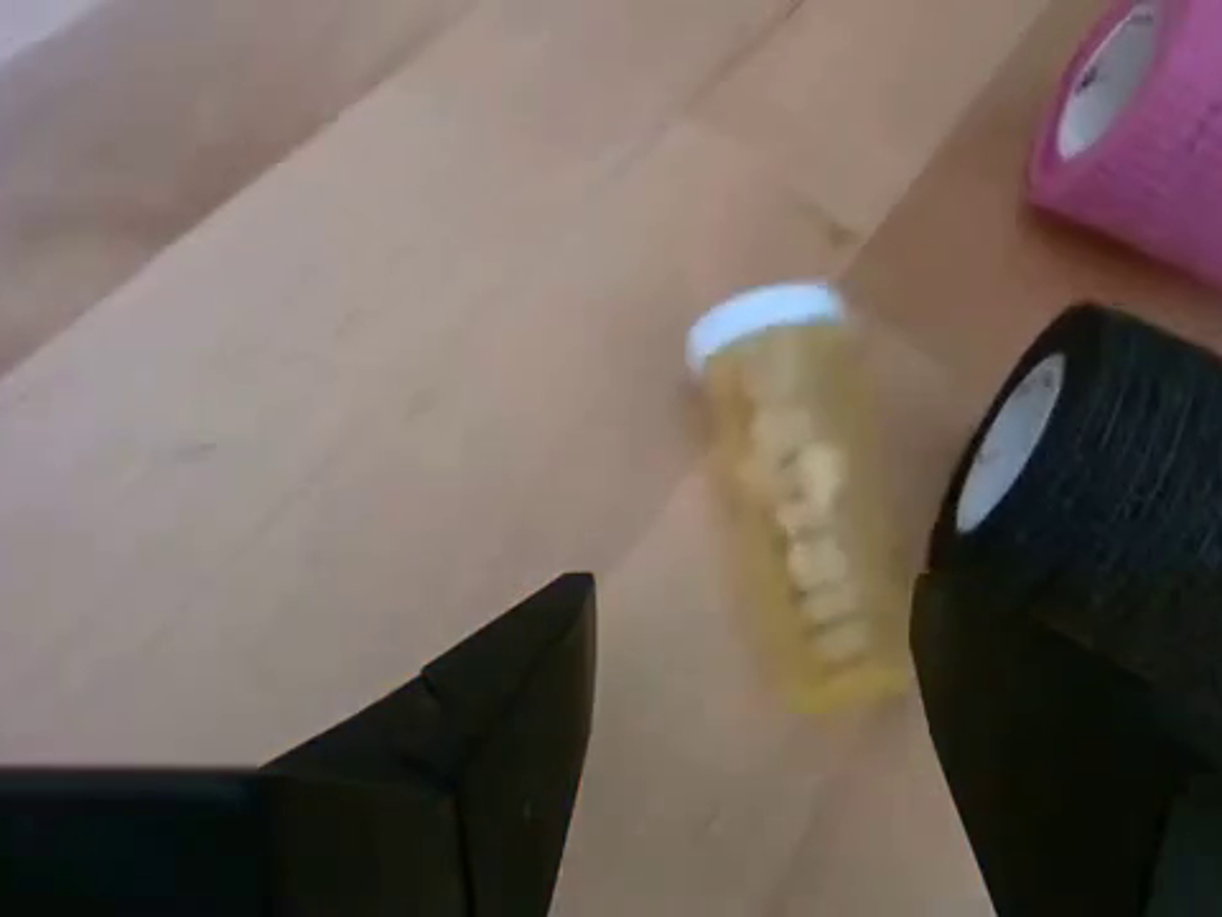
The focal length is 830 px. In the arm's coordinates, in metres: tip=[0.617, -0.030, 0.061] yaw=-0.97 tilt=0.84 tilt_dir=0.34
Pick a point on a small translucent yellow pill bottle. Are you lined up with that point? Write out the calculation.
Small translucent yellow pill bottle: at (798, 526)
Where the gripper would land if lowered straight down: (683, 663)
Gap right in the picture ≈ 0.017 m
Gap up in the picture ≈ 0.022 m
Picture right, in the arm's axes = (cos(yaw), sin(yaw)) = (cos(-0.97), sin(-0.97)) = (0.565, -0.825)
Picture up, in the arm's axes = (-sin(yaw), cos(yaw)) = (0.825, 0.565)
Move = gap right × picture right + gap up × picture up = 0.017 × (0.565, -0.825) + 0.022 × (0.825, 0.565) = (0.028, -0.002) m
Target = tip + move = (0.617, -0.030) + (0.028, -0.002) = (0.645, -0.032) m
Distance to move = √(0.028² + (-0.002)²) = 0.028 m
Lined up (within 0.02 m)? 0.028 ≥ 0.02, so no
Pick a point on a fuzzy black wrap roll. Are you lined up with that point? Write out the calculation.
Fuzzy black wrap roll: at (1174, 500)
Where the gripper would land if lowered straight down: (683, 663)
Gap right in the picture ≈ 0.059 m
Gap up in the picture ≈ 0.015 m
Picture right, in the arm's axes = (cos(yaw), sin(yaw)) = (cos(-0.97), sin(-0.97)) = (0.565, -0.825)
Picture up, in the arm's axes = (-sin(yaw), cos(yaw)) = (0.825, 0.565)
Move = gap right × picture right + gap up × picture up = 0.059 × (0.565, -0.825) + 0.015 × (0.825, 0.565) = (0.046, -0.040) m
Target = tip + move = (0.617, -0.030) + (0.046, -0.040) = (0.663, -0.070) m
Distance to move = √(0.046² + (-0.040)²) = 0.061 m
Lined up (within 0.02 m)? 0.061 ≥ 0.02, so no
